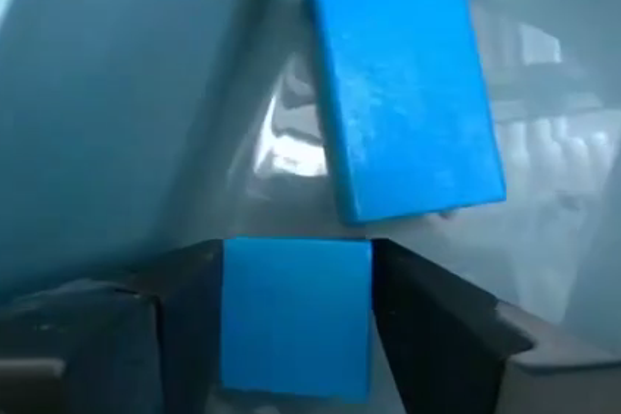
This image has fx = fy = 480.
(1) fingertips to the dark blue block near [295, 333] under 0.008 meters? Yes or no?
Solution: no
